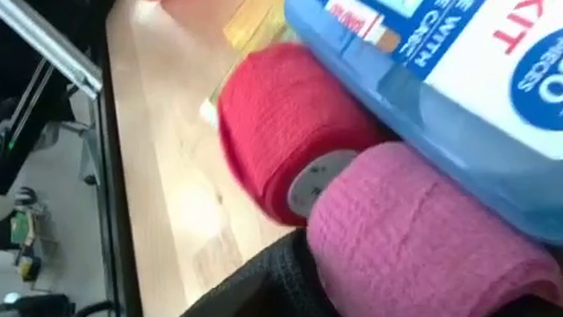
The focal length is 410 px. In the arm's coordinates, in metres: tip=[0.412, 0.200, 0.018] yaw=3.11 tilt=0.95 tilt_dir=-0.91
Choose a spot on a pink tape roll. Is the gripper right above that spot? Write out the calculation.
Pink tape roll: pixel (420, 279)
Spot straight below the gripper: (374, 291)
Error right in the image ≈ 0.021 m
Error up in the image ≈ 0.000 m
Image right, in the arm's axes = (cos(yaw), sin(yaw)) = (cos(3.11), sin(3.11)) = (-1.000, 0.032)
Image up, in the arm's axes = (-sin(yaw), cos(yaw)) = (-0.032, -1.000)
Move = error right × image right + error up × image up = 0.021 × (-1.000, 0.032) + 0.000 × (-0.032, -1.000) = (-0.021, 0.001) m
Target = tip + move = (0.412, 0.200) + (-0.021, 0.001) = (0.391, 0.201) m
Length of the move = √((-0.021)² + 0.001²) = 0.021 m
Lined up (within 0.02 m)? 0.021 ≥ 0.02, so no
